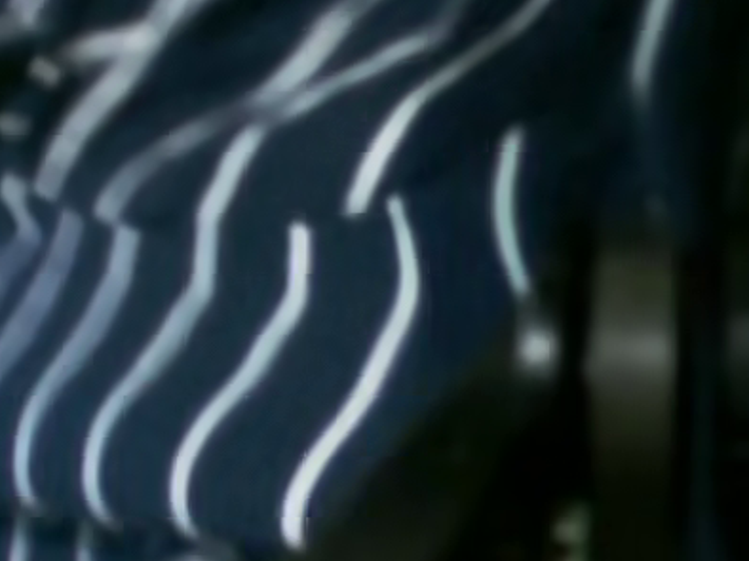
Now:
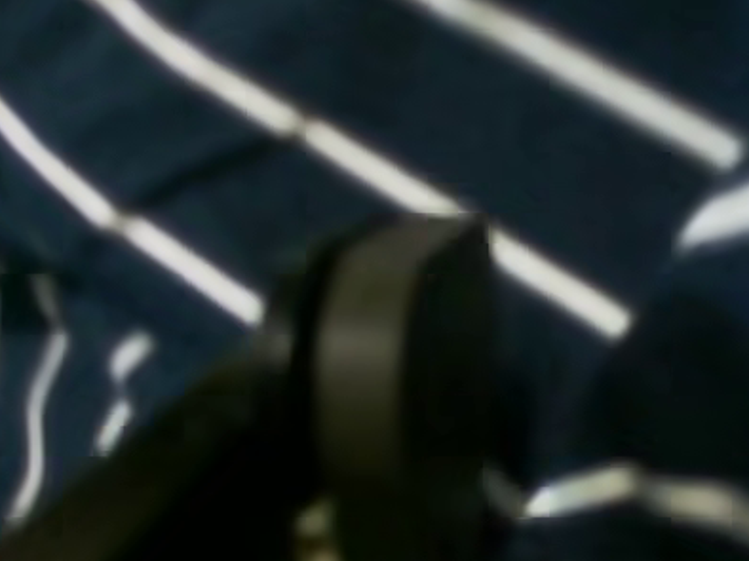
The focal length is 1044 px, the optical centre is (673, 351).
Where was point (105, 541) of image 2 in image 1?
on the gripper
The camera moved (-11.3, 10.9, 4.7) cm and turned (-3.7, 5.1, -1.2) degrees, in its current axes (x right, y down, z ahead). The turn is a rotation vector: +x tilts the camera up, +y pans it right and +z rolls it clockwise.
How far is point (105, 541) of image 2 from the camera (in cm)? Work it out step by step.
In image 1: it moves with the camera, so can't triangulate
Depth by eye ≈ 6.8 cm
